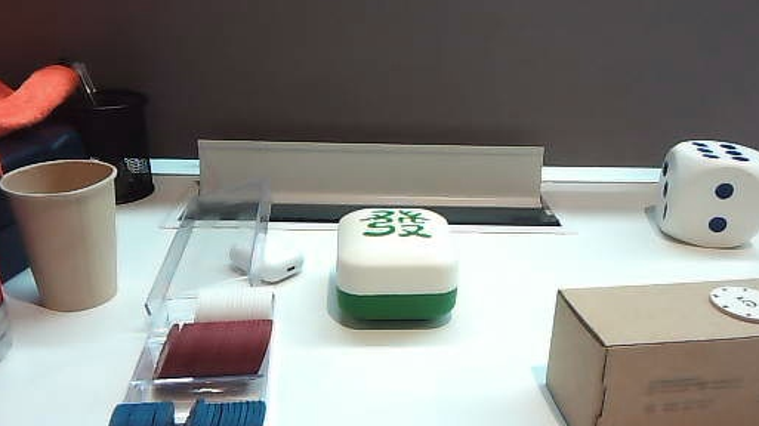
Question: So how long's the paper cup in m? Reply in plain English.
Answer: That's around 0.110 m.

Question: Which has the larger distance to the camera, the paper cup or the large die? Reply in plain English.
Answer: The large die, I'd say.

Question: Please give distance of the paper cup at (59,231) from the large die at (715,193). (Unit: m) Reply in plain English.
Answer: ~0.534 m

